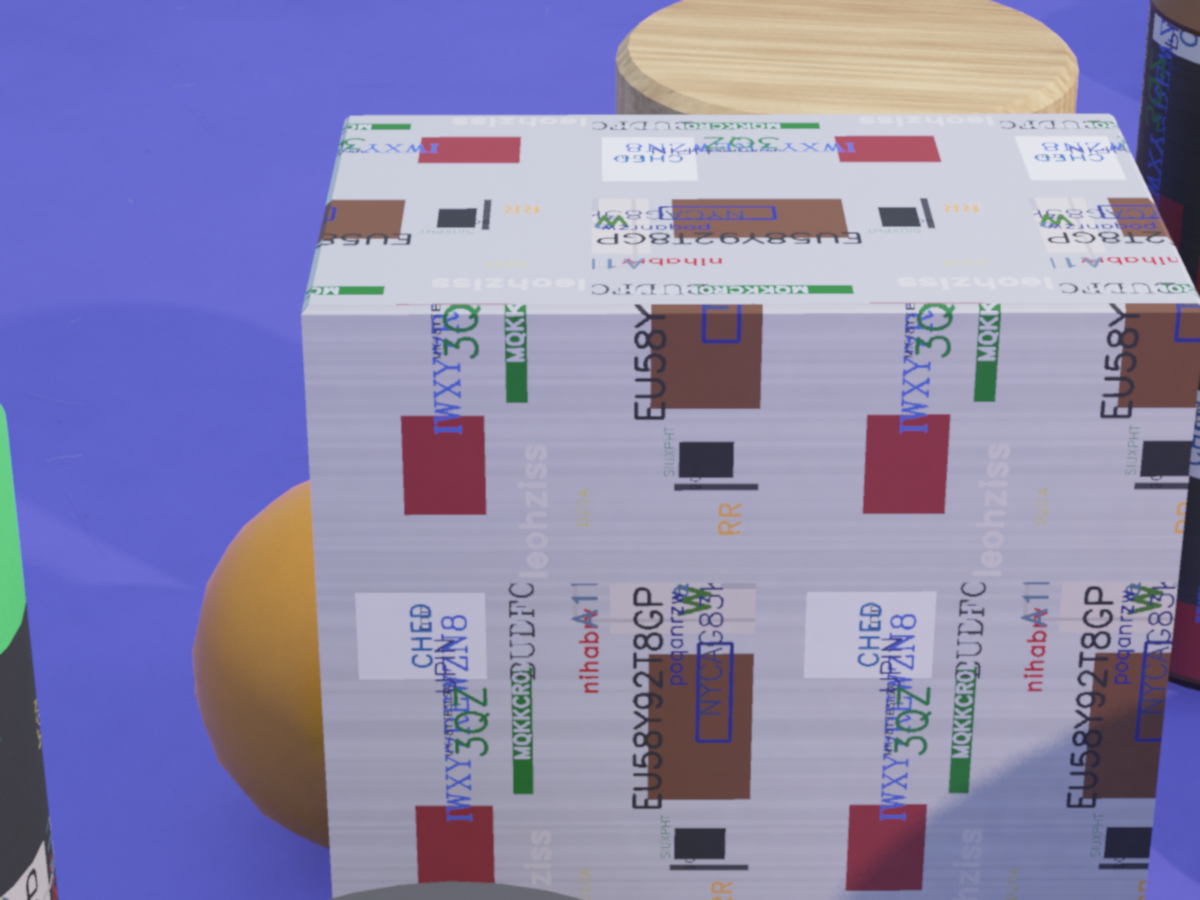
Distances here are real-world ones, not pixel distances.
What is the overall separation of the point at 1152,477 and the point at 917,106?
130 millimetres

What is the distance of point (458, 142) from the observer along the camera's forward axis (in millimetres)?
361

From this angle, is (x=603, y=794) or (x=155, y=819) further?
(x=155, y=819)

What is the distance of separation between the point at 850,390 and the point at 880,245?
21mm

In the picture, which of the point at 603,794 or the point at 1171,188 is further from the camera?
the point at 1171,188

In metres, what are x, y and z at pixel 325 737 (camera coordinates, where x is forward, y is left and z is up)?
(0.340, 0.033, -0.034)

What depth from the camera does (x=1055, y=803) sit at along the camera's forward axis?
0.34m

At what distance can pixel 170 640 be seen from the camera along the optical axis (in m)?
0.56

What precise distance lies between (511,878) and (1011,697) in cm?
6.5

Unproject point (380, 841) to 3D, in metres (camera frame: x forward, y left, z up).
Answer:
(0.347, 0.027, -0.048)

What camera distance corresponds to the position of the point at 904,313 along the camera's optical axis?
0.32 meters

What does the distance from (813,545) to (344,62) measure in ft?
1.86

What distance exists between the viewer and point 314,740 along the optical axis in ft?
1.51

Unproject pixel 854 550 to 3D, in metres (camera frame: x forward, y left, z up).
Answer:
(0.328, -0.029, -0.012)

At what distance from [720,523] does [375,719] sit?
1.91 inches

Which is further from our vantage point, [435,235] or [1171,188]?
[1171,188]

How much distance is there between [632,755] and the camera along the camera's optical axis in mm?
341

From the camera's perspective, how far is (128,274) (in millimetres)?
723

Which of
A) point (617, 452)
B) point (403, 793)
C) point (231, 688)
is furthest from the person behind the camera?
point (231, 688)

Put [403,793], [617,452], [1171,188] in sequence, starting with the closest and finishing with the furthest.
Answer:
[617,452] < [403,793] < [1171,188]

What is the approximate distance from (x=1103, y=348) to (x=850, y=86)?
140 millimetres

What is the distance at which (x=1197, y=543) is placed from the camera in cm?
52.5

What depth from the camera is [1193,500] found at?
1.713ft
